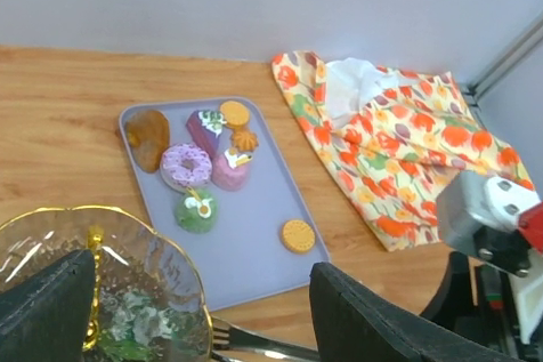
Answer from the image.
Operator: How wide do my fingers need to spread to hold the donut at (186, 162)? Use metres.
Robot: About 0.068m.
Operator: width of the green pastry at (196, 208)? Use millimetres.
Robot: About 52mm.
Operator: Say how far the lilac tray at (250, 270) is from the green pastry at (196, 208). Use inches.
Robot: About 4.1in.
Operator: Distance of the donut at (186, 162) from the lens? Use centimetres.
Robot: About 64.7cm.
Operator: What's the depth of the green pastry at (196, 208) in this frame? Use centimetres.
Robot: About 60.4cm.
